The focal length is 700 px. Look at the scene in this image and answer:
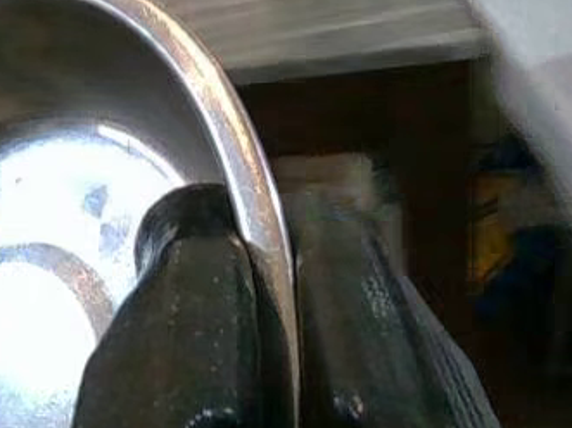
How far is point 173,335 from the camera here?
66 millimetres

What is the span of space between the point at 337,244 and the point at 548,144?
35.5 cm

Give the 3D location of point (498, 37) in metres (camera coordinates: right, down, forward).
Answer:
(0.147, -0.124, 0.507)

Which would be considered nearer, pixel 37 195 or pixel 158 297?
pixel 158 297

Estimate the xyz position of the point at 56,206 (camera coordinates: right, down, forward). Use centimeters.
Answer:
(-5.1, -0.2, 15.0)

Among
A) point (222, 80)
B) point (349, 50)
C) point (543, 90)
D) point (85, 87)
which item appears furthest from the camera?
point (349, 50)

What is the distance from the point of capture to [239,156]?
0.089 metres

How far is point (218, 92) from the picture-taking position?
0.095 meters

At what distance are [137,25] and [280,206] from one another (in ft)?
0.134

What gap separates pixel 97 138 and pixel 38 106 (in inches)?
0.67

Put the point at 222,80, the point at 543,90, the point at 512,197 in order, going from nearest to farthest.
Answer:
the point at 222,80
the point at 543,90
the point at 512,197

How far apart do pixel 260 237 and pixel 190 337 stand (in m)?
0.019

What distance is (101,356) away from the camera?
0.221 feet

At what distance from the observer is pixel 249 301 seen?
0.234ft

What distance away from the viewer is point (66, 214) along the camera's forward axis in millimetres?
148

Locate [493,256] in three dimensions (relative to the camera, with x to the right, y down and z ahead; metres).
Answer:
(0.265, 0.053, 0.953)

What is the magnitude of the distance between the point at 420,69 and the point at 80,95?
15.99 inches

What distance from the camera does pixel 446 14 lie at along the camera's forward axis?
0.550 meters

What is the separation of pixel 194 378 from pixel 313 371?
0.012 metres

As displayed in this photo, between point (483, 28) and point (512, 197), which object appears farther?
point (512, 197)

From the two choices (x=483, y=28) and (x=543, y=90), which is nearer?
(x=543, y=90)

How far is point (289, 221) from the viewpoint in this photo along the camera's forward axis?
0.087m

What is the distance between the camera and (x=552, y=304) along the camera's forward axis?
3.308 ft
